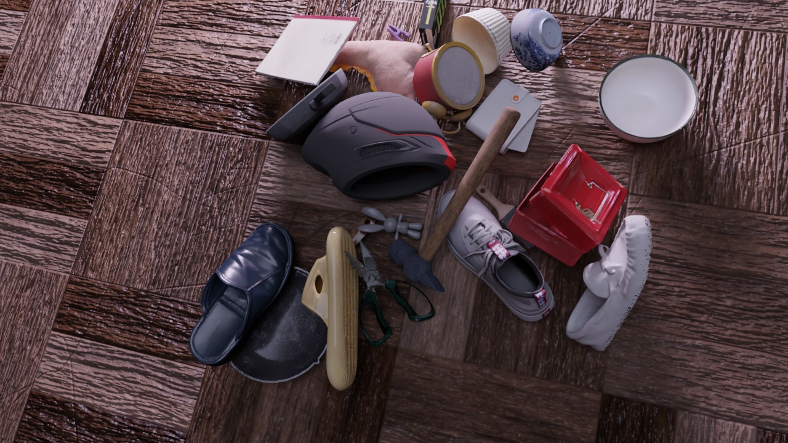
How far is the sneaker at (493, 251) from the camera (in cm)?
91.4
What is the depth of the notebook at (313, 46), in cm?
107.7
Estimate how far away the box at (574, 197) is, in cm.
90.2
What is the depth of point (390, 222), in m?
0.98
